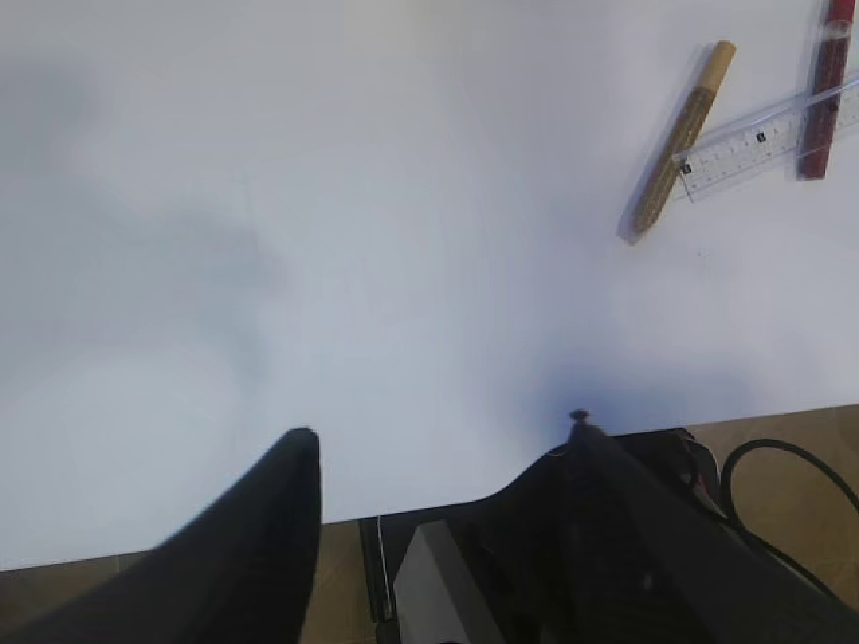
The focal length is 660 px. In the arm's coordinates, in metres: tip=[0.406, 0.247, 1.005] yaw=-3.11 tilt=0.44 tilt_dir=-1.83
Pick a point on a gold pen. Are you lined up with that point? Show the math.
Gold pen: pixel (685, 134)
Spot straight below the gripper: (374, 382)
Gap right in the image ~ 0.176 m
Gap up in the image ~ 0.142 m
Image right, in the arm's axes = (cos(yaw), sin(yaw)) = (cos(-3.11), sin(-3.11)) = (-1.000, -0.032)
Image up, in the arm's axes = (-sin(yaw), cos(yaw)) = (0.032, -1.000)
Move = gap right * image right + gap up * image up = 0.176 * (-1.000, -0.032) + 0.142 * (0.032, -1.000) = (-0.171, -0.148) m
Target = tip + move = (0.406, 0.247) + (-0.171, -0.148) = (0.235, 0.099) m
Distance to move = sqrt((-0.171)**2 + (-0.148)**2) = 0.226 m
Lined up (within 0.02 m)? 0.226 >= 0.02, so no
